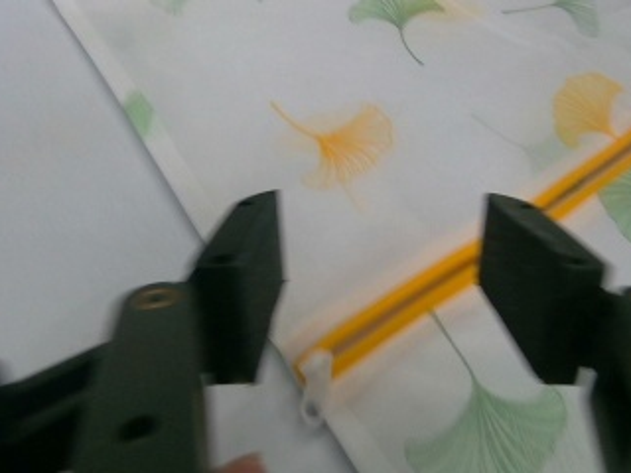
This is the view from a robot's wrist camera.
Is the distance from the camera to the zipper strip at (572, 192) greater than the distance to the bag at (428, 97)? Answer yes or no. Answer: no
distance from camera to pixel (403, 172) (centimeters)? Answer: 19.4 cm
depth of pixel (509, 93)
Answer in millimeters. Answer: 221 mm
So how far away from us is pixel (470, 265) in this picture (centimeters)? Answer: 16.9 cm
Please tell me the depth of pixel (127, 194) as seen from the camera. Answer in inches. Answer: 7.2 in
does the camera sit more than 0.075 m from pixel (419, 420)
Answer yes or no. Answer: yes
